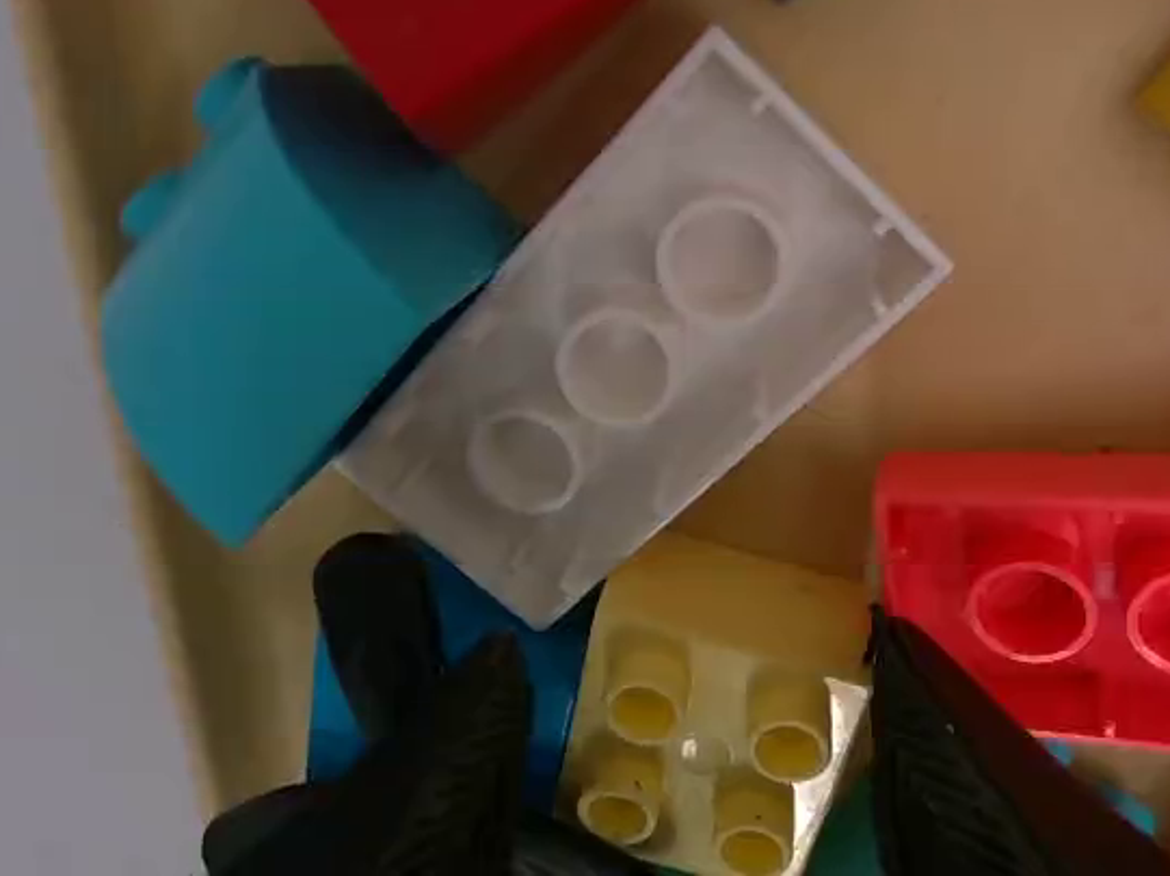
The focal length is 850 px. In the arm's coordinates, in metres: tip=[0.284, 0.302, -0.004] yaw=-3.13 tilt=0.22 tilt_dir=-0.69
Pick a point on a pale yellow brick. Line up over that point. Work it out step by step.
Pale yellow brick: at (721, 628)
Going straight down, the gripper lands at: (699, 671)
Error right in the picture ≈ 0.002 m
Error up in the picture ≈ 0.004 m
Picture right, in the arm's axes = (cos(yaw), sin(yaw)) = (cos(-3.13), sin(-3.13)) = (-1.000, -0.012)
Picture up, in the arm's axes = (-sin(yaw), cos(yaw)) = (0.012, -1.000)
Move = error right · picture right + error up · picture up = 0.002 · (-1.000, -0.012) + 0.004 · (0.012, -1.000) = (-0.002, -0.004) m
Goal = tip + move = (0.284, 0.302) + (-0.002, -0.004) = (0.282, 0.298) m
Distance to move = √((-0.002)² + (-0.004)²) = 0.004 m
Already lined up (within 0.02 m)? 0.004 < 0.02, so yes
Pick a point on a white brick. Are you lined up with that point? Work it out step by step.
White brick: at (645, 325)
Going straight down, the gripper lands at: (699, 671)
Error right in the picture ≈ -0.006 m
Error up in the picture ≈ 0.039 m
Picture right, in the arm's axes = (cos(yaw), sin(yaw)) = (cos(-3.13), sin(-3.13)) = (-1.000, -0.012)
Picture up, in the arm's axes = (-sin(yaw), cos(yaw)) = (0.012, -1.000)
Move = error right · picture right + error up · picture up = -0.006 · (-1.000, -0.012) + 0.039 · (0.012, -1.000) = (0.006, -0.039) m
Goal = tip + move = (0.284, 0.302) + (0.006, -0.039) = (0.290, 0.263) m
Distance to move = √(0.006² + (-0.039)²) = 0.039 m
Lined up (within 0.02 m)? 0.039 ≥ 0.02, so no
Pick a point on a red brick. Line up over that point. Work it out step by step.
Red brick: at (1132, 595)
Going straight down, the gripper lands at: (699, 671)
Error right in the picture ≈ 0.046 m
Error up in the picture ≈ 0.010 m
Picture right, in the arm's axes = (cos(yaw), sin(yaw)) = (cos(-3.13), sin(-3.13)) = (-1.000, -0.012)
Picture up, in the arm's axes = (-sin(yaw), cos(yaw)) = (0.012, -1.000)
Move = error right · picture right + error up · picture up = 0.046 · (-1.000, -0.012) + 0.010 · (0.012, -1.000) = (-0.046, -0.011) m
Goal = tip + move = (0.284, 0.302) + (-0.046, -0.011) = (0.238, 0.291) m
Distance to move = √((-0.046)² + (-0.011)²) = 0.047 m
Already lined up (within 0.02 m)? 0.047 ≥ 0.02, so no
